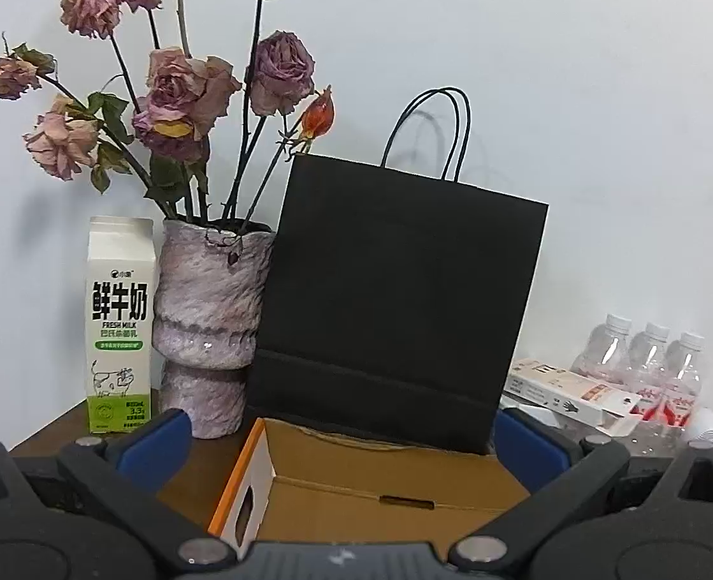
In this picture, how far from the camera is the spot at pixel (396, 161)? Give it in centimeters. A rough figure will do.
54 centimeters.
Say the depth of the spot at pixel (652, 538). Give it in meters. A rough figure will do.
0.05 meters.
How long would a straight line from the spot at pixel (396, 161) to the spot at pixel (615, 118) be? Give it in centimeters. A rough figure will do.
29 centimeters.
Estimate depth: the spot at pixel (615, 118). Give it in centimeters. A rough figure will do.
50 centimeters.
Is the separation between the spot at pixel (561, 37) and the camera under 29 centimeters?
No.
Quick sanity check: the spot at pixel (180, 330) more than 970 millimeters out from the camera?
No.
